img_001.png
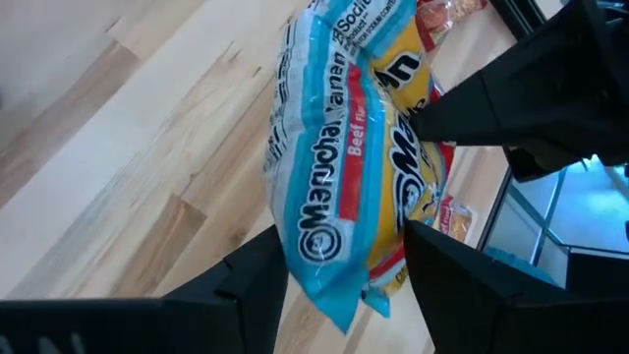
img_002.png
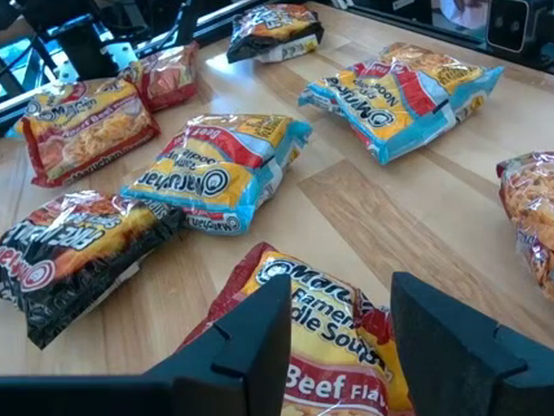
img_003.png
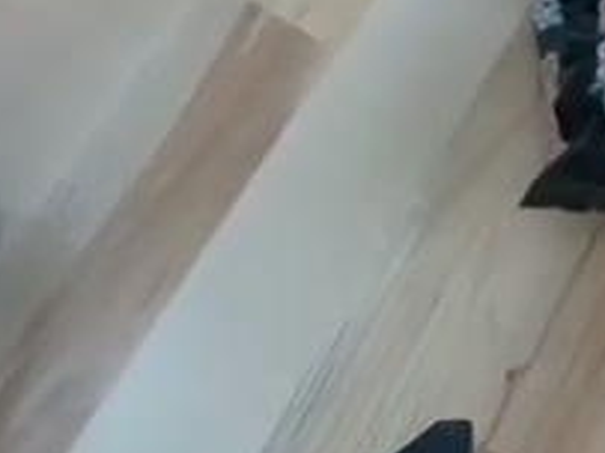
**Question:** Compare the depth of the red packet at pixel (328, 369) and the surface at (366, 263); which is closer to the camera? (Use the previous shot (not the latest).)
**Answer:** red packet at pixel (328, 369)

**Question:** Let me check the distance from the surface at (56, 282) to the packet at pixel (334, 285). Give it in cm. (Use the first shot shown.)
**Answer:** 27.7

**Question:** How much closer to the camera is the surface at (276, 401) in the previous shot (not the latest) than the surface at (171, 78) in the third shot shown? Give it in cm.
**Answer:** 22.4

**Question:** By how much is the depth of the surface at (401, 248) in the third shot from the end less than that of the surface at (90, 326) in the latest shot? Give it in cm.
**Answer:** 17.3

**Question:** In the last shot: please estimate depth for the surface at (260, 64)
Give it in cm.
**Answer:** 31.0

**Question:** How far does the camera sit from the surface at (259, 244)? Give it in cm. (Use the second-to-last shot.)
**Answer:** 26.6

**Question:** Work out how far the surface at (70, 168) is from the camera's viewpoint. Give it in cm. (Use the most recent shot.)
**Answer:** 29.6

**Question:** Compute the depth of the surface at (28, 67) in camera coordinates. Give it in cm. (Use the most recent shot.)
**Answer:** 30.5

